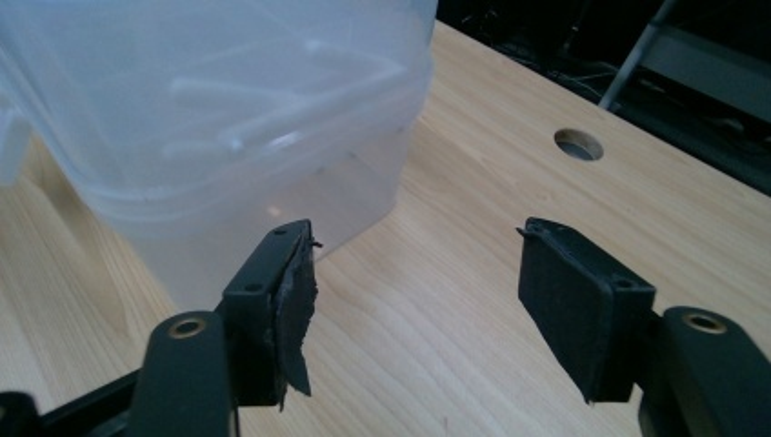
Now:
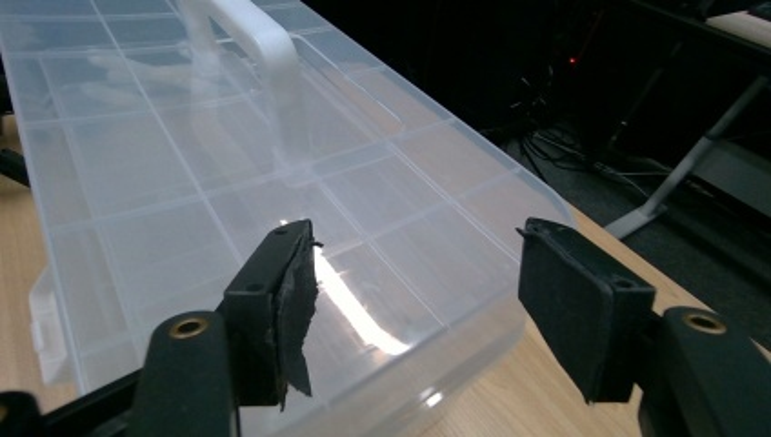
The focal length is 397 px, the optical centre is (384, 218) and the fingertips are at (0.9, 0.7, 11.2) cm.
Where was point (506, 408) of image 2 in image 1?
[445, 206]
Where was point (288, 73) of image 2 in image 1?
out of view
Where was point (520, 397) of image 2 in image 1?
[458, 197]
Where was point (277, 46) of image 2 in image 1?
out of view
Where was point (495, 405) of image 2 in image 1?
[435, 204]
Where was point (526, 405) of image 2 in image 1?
[463, 202]
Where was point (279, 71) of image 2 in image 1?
out of view
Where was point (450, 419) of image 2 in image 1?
[393, 217]
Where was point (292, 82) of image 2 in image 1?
out of view
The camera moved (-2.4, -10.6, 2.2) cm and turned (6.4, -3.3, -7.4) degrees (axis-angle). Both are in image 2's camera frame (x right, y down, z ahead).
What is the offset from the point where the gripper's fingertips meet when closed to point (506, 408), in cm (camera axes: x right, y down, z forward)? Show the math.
Match in image 1: (445, 206)
Lens distortion: small
Corrected for the turn = (445, 206) rotated by (-6.4, 3.3, 7.4) degrees = (467, 260)
Parallax in y = 260 − 408 = -148 px
Pixels from centre = 260 − 218 = 42 px
Depth = (focal length × move down − pixels from centre × move ahead) ÷ parallax = (397 × (-10.6) − 42 × 2.2) ÷ (-148) = (-4208.2 − 92.4) ÷ (-148) = -4300.6 ÷ (-148) = 29.1 cm
Right of the camera ≈ 9.0 cm
Down from the camera ≈ 14.1 cm
From the fingertips = (right, down, depth) − fingertips = (9.0, 14.1, 29.1) − (0.9, 0.7, 11.2) = (8.1, 13.4, 17.9) cm
Would the fingertips close on that exact spot? no
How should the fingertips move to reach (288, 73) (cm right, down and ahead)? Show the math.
Match in image 1: out of view, so can't triangulate
Depth by eye ≈ 14.0 cm
Right of the camera = (x − centre x) × depth ÷ focal length = (288 − 384) × 14.0 ÷ 397 = -3.4 cm
Down from the camera = (y − centre y) × depth ÷ focal length = (73 − 218) × 14.0 ÷ 397 = -5.1 cm
From the fingertips = (right, down, depth) − fingertips = (-3.4, -5.1, 14.0) − (0.9, 0.7, 11.2) = (-4.3, -5.8, 2.8) cm
Would the fingertips close on that exact spot? no
